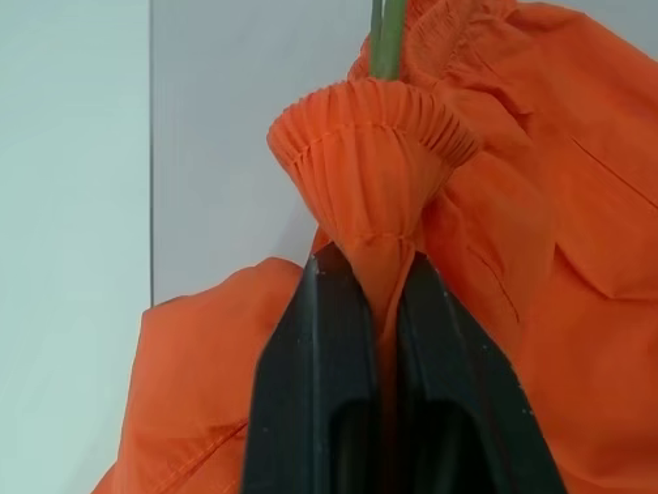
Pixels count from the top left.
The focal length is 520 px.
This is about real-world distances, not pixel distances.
As the crow flies, point (139, 214) to point (461, 341) is 0.31 metres.
The distance separating point (411, 233) and point (186, 42) is roughly 0.34 metres.
Relative to the camera, point (92, 212) sits at a depth of 0.35 metres.
The depth of point (387, 216) is 0.07 metres.
The depth of point (411, 233) is 0.08 metres.
In camera coordinates, point (186, 42) has a depth of 0.37 metres.
The depth at point (430, 344) is 0.07 metres.
